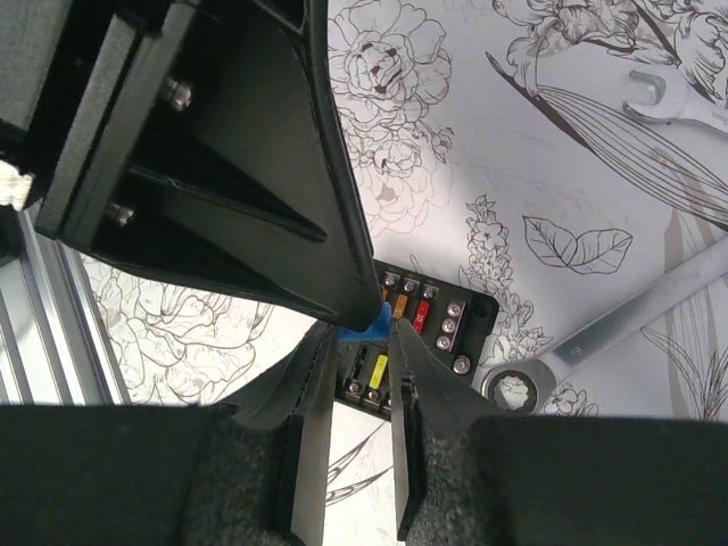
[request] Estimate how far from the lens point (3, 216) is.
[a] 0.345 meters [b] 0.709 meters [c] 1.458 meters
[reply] a
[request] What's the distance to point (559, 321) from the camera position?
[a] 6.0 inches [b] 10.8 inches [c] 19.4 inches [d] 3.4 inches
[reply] b
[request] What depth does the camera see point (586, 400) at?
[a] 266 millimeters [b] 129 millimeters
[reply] a
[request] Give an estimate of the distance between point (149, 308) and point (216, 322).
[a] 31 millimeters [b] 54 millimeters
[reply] b
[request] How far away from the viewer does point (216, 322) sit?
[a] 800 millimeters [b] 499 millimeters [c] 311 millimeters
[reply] c
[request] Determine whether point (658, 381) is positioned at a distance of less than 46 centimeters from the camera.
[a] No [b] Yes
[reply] b
